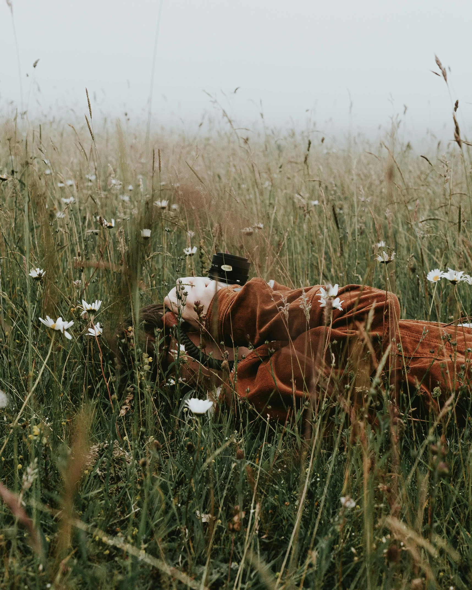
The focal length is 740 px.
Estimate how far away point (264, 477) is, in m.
1.191
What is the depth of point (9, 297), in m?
1.616
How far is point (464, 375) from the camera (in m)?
1.280
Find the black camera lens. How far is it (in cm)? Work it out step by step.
Pixel: (229, 269)
Opposite edges: (210, 266), (248, 272)
Size in the image = √((248 − 210)² + (272 − 266)²) = 38 px
Actual size ≈ 7.7 cm
Distance from the camera = focal length × actual size / size in the image = 740 × 7.7 / 38 = 149.9 cm
